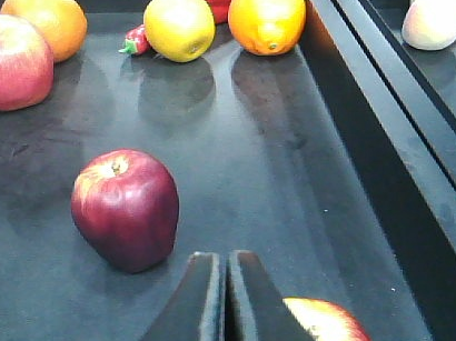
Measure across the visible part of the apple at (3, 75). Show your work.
Actual size ≈ 9.6 cm
Opposite edges: (3, 14), (3, 110)
Apparent size = 110 - 14 = 96 px
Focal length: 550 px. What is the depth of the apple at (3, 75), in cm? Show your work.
Distance from the camera = focal length × actual size / apparent size = 550 × 9.6 / 96 = 55.0 cm
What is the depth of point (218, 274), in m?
0.106
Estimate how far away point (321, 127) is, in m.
0.561
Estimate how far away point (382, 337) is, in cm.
36.6
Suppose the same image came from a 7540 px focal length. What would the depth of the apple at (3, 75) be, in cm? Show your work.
Distance from the camera = focal length × actual size / apparent size = 7540 × 9.6 / 96 = 754.0 cm
